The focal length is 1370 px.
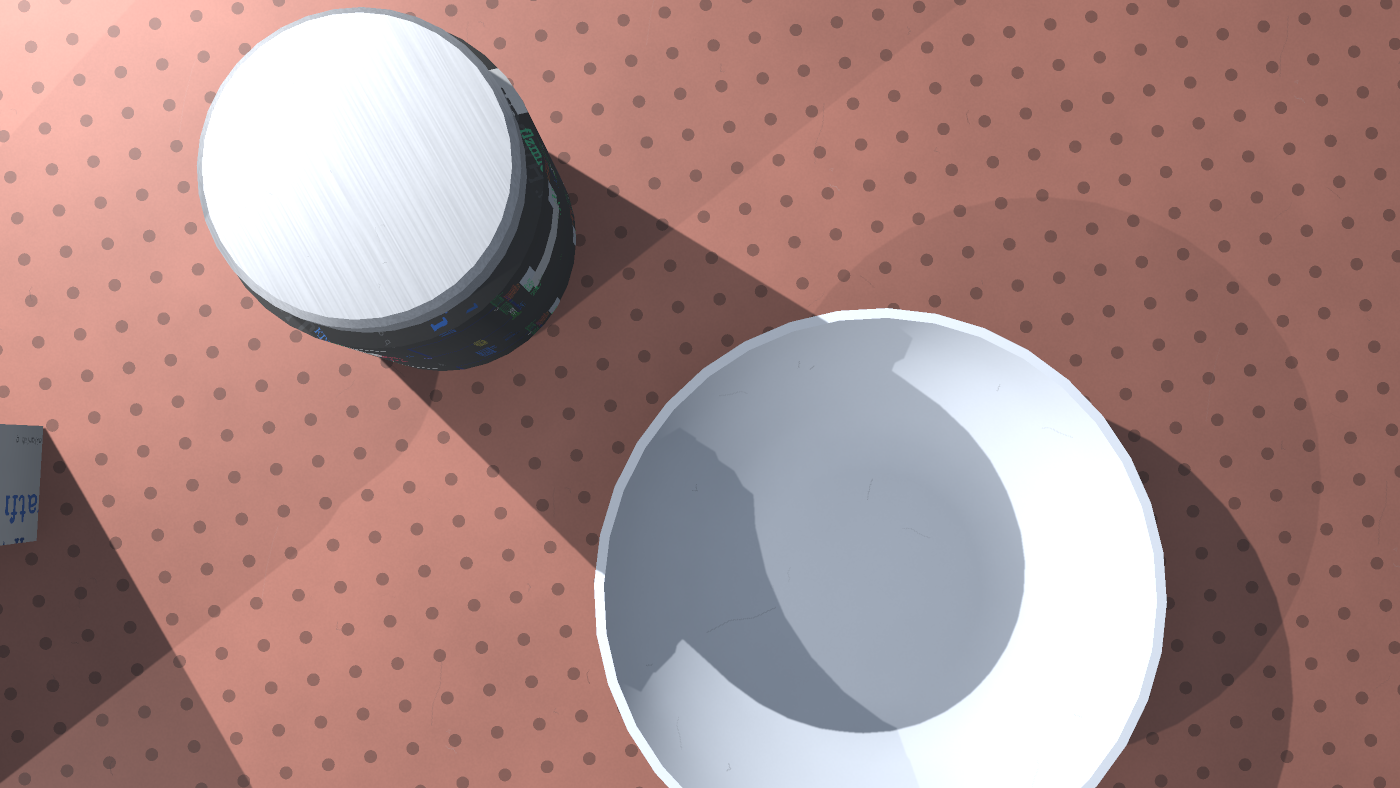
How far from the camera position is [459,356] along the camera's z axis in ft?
1.335

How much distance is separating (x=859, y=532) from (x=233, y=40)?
0.264m

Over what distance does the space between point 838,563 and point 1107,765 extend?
0.102 meters

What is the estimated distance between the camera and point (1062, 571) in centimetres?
43.8

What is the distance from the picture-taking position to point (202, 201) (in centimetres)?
33.5

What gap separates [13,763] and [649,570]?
218mm

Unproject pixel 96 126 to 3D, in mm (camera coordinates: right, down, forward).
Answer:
(-201, -89, 456)

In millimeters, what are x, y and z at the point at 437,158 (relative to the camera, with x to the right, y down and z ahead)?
(-64, -57, 334)

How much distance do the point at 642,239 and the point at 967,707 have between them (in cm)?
18.6

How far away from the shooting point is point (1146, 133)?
457 mm

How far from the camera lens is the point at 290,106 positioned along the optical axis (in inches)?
13.17

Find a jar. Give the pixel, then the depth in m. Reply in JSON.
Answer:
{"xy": [386, 191], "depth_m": 0.334}

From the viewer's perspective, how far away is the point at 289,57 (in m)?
0.335

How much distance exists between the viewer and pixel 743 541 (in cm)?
44.6

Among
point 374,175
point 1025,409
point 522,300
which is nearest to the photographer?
point 374,175

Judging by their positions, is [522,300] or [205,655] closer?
[522,300]

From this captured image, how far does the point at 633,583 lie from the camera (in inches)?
16.81

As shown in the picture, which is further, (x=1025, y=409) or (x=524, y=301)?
(x=1025, y=409)
